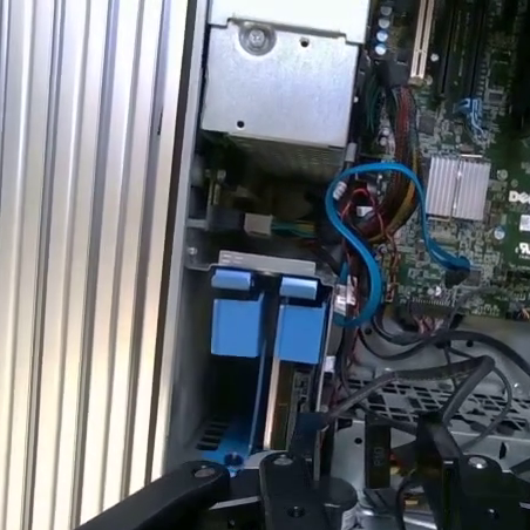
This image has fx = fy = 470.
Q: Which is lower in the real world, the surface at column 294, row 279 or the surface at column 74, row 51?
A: surface at column 74, row 51
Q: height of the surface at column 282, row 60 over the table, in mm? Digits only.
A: 162
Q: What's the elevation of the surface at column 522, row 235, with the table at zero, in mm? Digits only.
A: 16
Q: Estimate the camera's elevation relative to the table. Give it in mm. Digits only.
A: 362
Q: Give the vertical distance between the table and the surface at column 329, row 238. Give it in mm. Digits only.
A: 69
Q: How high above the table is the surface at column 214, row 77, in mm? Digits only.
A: 162
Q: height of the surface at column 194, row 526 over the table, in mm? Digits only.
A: 263
